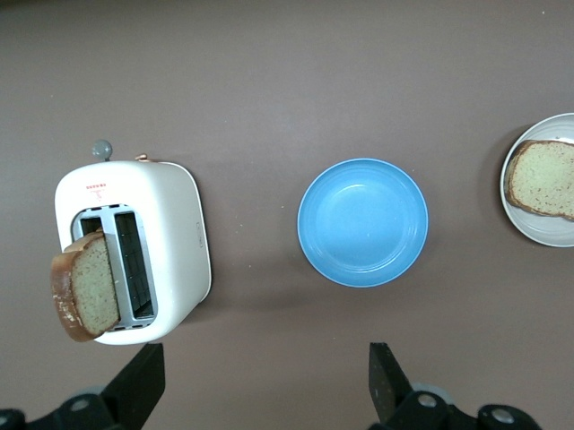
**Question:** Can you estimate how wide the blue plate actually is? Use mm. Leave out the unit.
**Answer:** 197

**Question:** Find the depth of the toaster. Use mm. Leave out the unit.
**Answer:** 399

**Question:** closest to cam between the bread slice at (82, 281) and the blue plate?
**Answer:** bread slice

